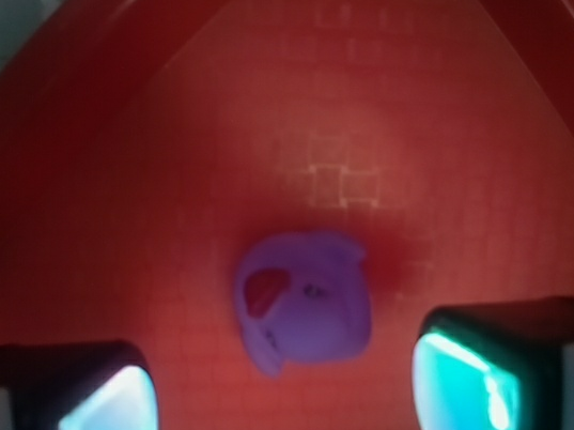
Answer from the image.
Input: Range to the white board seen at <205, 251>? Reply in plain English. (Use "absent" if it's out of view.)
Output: absent
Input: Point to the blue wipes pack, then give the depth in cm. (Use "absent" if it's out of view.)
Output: absent
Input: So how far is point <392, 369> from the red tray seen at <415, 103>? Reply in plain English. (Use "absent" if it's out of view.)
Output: Point <392, 369> and the red tray seen at <415, 103> sit about 7 cm from each other.
